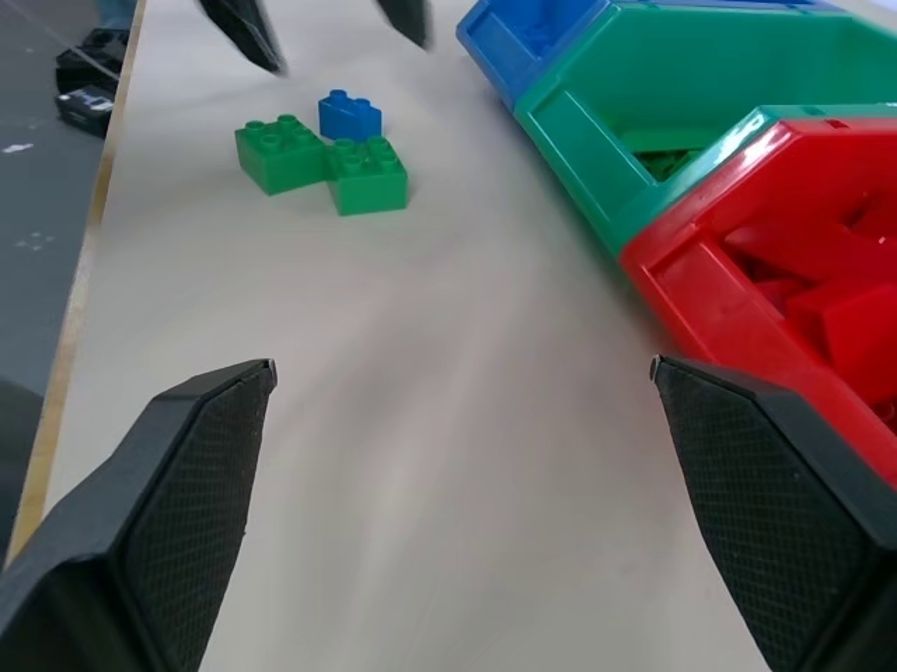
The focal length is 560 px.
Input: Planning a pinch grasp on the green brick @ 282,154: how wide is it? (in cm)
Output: 4.1 cm
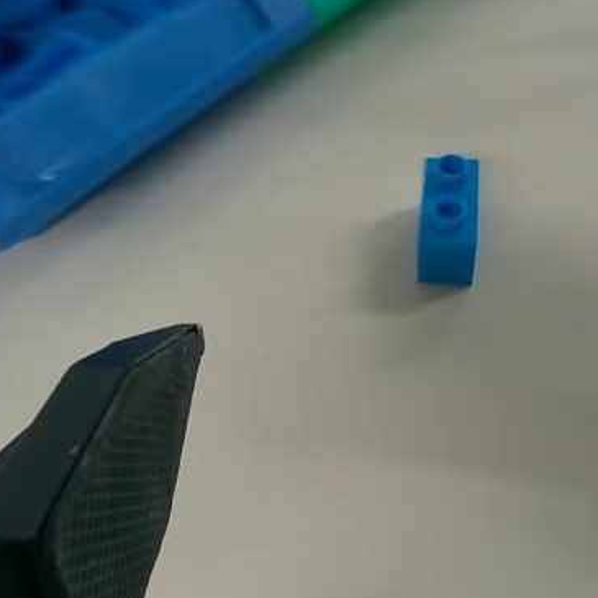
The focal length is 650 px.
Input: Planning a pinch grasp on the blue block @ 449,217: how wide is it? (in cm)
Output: 1.6 cm
